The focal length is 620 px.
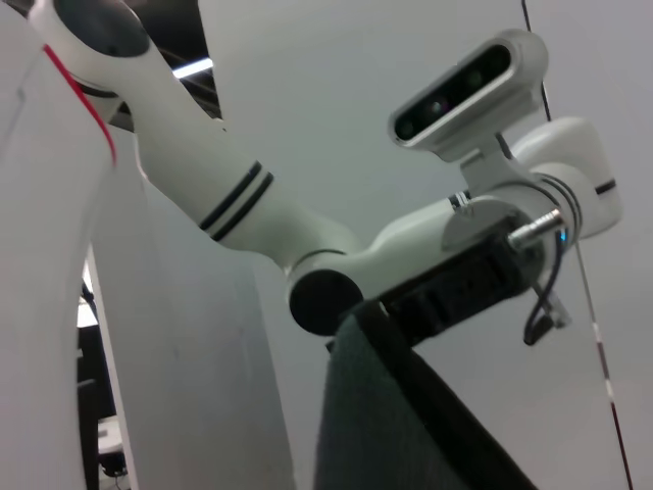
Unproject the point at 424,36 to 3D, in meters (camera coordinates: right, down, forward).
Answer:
(0.107, -0.245, 0.725)

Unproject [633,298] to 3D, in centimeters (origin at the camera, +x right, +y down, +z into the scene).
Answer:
(32.5, 5.7, 67.6)

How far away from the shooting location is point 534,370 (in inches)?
27.61

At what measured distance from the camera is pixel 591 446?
688mm

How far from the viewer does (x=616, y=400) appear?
680mm

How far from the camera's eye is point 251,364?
3.365ft

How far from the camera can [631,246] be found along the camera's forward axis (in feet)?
2.218

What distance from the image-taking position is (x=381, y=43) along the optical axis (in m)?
0.738

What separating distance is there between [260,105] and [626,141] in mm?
426

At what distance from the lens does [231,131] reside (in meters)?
0.786

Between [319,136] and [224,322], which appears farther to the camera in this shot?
[224,322]

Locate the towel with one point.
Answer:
(378, 428)

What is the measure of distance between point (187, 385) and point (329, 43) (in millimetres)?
520

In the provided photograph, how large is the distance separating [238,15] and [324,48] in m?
0.122

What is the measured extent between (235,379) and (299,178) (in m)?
0.403

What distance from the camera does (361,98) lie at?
746 millimetres

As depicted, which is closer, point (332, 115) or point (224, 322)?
point (332, 115)
